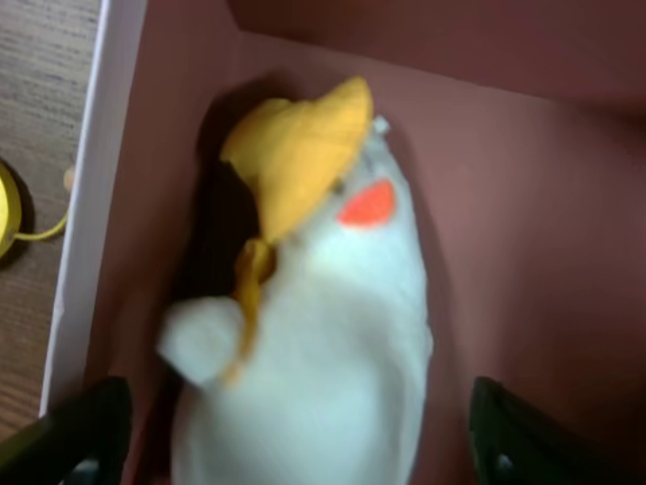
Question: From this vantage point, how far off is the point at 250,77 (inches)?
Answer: About 6.3 in.

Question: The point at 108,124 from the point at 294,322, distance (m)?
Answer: Roughly 0.061 m in a straight line.

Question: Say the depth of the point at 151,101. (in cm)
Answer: It's about 9.5 cm away.

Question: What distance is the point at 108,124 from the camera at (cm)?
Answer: It's 7.9 cm away.

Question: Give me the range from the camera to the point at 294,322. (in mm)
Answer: I'd say 110 mm.

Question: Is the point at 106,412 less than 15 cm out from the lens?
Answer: yes

